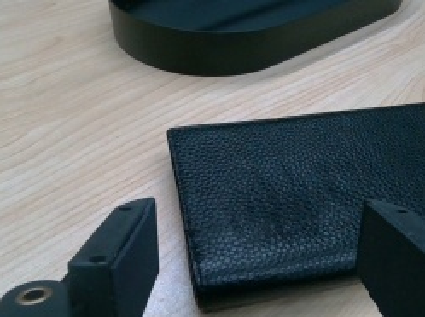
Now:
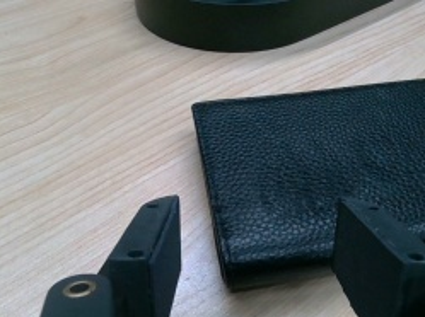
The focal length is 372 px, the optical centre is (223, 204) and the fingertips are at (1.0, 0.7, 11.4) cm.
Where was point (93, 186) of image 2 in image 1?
[69, 209]
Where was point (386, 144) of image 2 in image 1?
[350, 169]
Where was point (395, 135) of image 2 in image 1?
[357, 161]
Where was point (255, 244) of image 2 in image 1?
[225, 267]
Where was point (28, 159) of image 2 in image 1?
[4, 181]
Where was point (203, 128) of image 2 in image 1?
[178, 154]
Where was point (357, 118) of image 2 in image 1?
[323, 144]
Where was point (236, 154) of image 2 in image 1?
[208, 179]
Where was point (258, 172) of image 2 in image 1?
[229, 197]
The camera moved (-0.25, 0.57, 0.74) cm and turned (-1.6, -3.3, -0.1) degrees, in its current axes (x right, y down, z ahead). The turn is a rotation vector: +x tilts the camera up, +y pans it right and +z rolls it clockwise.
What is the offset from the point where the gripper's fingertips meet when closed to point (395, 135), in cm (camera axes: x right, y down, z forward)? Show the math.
Match in image 1: (357, 161)
Lens distortion: small
Without the rotation = (357, 161) rotated by (1.6, 3.3, 0.1) degrees = (382, 150)
Shift in y = 150 - 135 = 15 px
Pixels from centre = 150 - 204 = -54 px
Depth = (focal length × move down - pixels from centre × move ahead) / shift = (372 × 0.57 - (-54) × 0.74) / 15 = (212.04 - (-39.96)) / 15 = 252 / 15 = 16.8 cm
Right of the camera = (x - centre x) × depth / focal length = (395 - 223) × 16.8 / 372 = 7.8 cm
Down from the camera = (y - centre y) × depth / focal length = (135 - 204) × 16.8 / 372 = -3.1 cm
From the fingertips = (right, down, depth) - fingertips = (7.8, -3.1, 16.8) - (1.0, 0.7, 11.4) = (6.8, -3.8, 5.4) cm
Between the fingers? no
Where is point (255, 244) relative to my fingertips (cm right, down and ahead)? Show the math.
Match in image 1: (225, 267)
Lens distortion: small, but there's too little parallax to triangulate reliably
Depth ≈ 13.3 cm
Right of the camera = (x - centre x) × depth / focal length = (255 - 223) × 13.3 / 372 = 1.1 cm
Down from the camera = (y - centre y) × depth / focal length = (244 - 204) × 13.3 / 372 = 1.4 cm
From the fingertips = (right, down, depth) - fingertips = (1.1, 1.4, 13.3) - (1.0, 0.7, 11.4) = (0.1, 0.7, 1.9) cm
Between the fingers? no
